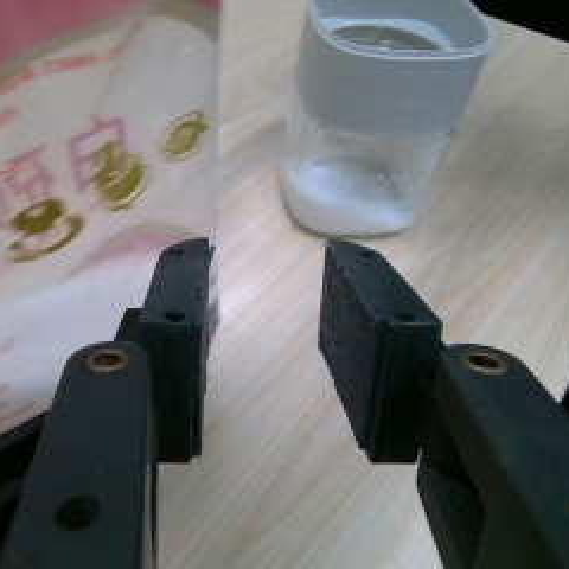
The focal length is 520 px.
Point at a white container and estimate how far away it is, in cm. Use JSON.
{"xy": [390, 53], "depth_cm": 20.0}
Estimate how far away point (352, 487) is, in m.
0.195
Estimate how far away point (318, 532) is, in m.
0.184
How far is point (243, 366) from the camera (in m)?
0.226
